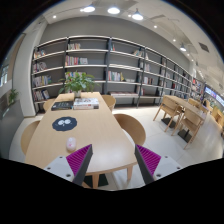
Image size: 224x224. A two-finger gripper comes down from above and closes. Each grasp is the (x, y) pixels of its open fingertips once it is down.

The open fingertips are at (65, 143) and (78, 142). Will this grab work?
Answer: Yes

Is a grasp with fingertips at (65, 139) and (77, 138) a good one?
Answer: No

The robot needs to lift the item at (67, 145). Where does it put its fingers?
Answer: [[65, 144], [77, 144]]

